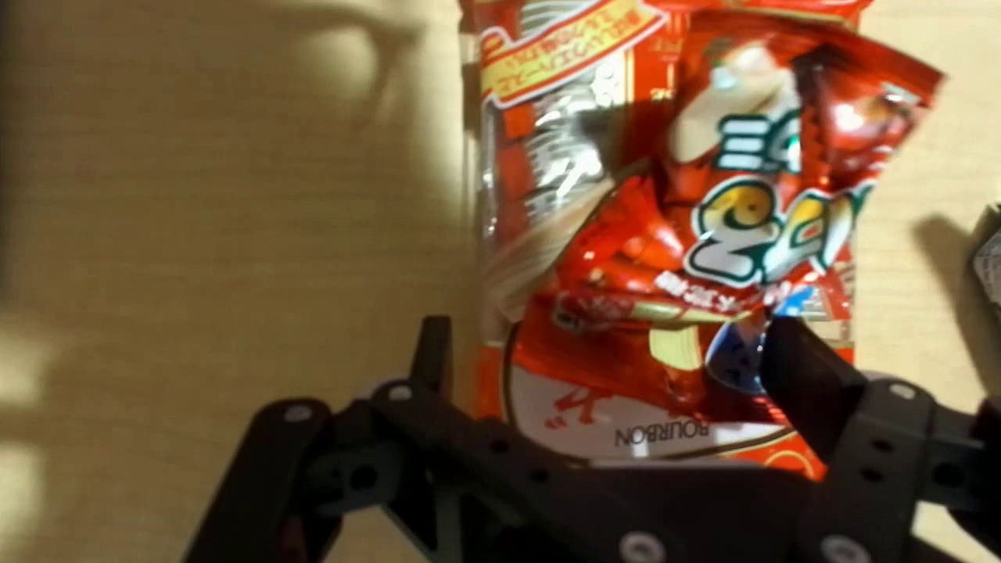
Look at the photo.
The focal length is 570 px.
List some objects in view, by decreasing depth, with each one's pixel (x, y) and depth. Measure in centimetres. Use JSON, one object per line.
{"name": "red snack packet", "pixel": [548, 157], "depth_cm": 17.7}
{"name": "red wafer snack bag", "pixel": [780, 130], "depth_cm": 14.9}

